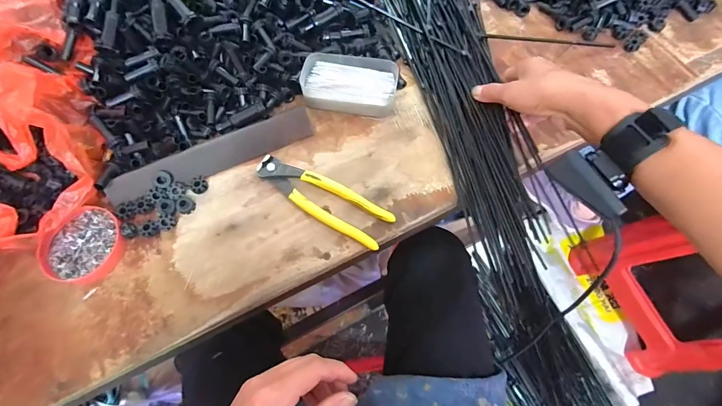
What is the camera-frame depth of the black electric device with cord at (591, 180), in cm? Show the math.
Opposite edges: (557, 157), (626, 212)
Physical size across the line of sight: about 8.0 cm
Size in the image = sqrt((626 - 557)^2 + (212 - 157)^2) = 88 px
Focal length: about 340 px
Distance from the camera = focal length * physical size / size in the image = 340 * 8.0 / 88 = 30.9 cm
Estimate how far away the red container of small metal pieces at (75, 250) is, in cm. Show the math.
Opposite edges: (37, 247), (124, 247)
Physical size across the line of sight: about 9.4 cm
Size in the image = 124 - 37 = 87 px
Distance from the camera = focal length * physical size / size in the image = 340 * 9.4 / 87 = 36.7 cm
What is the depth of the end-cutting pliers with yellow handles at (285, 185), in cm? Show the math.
Opposite edges: (256, 173), (377, 242)
Physical size across the line of sight: about 15.9 cm
Size in the image = sqrt((377 - 256)^2 + (242 - 173)^2) = 139 px
Distance from the camera = focal length * physical size / size in the image = 340 * 15.9 / 139 = 38.9 cm
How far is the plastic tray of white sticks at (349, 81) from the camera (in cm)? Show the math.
Opposite edges: (299, 76), (396, 91)
Physical size across the line of sight: about 12.7 cm
Size in the image = sqrt((396 - 299)^2 + (91 - 76)^2) = 98 px
Distance from the camera = focal length * physical size / size in the image = 340 * 12.7 / 98 = 44.1 cm
